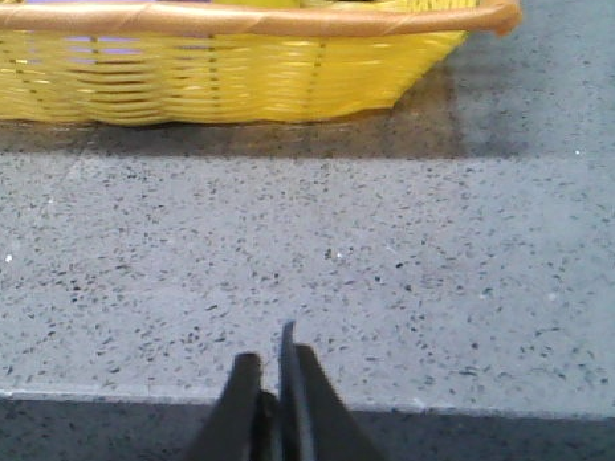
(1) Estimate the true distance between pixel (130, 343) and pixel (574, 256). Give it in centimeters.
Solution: 14.3 cm
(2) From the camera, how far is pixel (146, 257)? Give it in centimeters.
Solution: 22.4 cm
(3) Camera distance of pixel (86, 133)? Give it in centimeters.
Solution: 29.9 cm
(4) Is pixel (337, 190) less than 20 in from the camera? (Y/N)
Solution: Y
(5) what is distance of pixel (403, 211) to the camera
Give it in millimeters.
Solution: 241 mm
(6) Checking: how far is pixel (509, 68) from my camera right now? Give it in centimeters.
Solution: 33.8 cm
